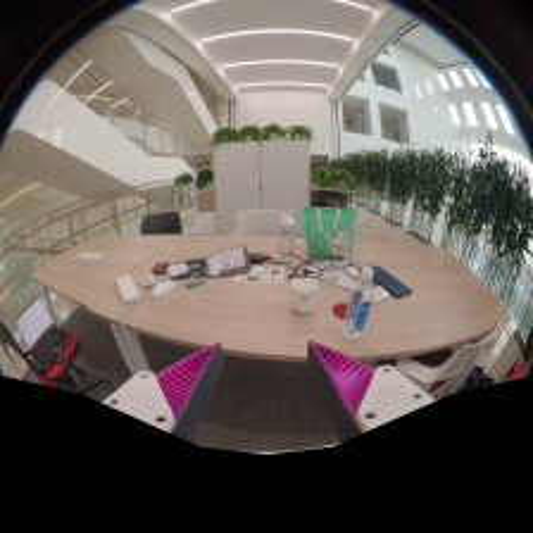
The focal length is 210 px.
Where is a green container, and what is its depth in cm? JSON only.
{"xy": [329, 229], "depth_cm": 99.2}
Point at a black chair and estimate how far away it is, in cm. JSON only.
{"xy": [162, 224], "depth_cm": 185.6}
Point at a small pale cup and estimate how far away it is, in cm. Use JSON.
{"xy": [303, 296], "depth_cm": 60.9}
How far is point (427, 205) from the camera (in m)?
2.360
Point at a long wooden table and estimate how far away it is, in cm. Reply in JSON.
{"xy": [227, 315], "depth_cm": 64.4}
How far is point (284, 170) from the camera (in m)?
3.055
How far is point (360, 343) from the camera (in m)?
0.508
